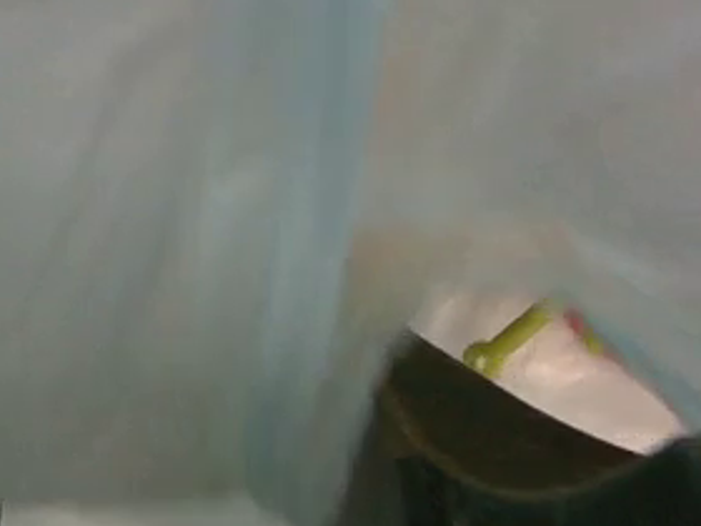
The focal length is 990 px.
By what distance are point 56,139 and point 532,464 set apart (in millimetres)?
87

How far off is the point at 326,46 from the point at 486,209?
0.105ft

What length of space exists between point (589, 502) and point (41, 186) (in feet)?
0.357

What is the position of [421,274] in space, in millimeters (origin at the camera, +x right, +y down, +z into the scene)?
(9, 1, 142)

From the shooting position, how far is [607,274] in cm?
14.9

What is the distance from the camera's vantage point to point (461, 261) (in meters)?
0.144

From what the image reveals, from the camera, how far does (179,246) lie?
0.434 ft

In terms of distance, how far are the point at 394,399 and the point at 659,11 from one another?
79mm

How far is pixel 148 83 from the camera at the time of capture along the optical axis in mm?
136

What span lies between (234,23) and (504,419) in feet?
0.241

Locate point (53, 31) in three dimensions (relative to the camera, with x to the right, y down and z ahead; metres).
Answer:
(-0.043, -0.033, 0.136)

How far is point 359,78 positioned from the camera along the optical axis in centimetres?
13.8

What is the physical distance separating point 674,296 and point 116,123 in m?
0.083

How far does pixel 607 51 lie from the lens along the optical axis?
141mm

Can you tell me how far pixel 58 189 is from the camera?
0.133m

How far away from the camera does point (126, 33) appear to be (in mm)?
137

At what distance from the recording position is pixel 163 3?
0.137 meters

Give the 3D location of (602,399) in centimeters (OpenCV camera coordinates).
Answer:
(3.6, 1.9, 15.4)
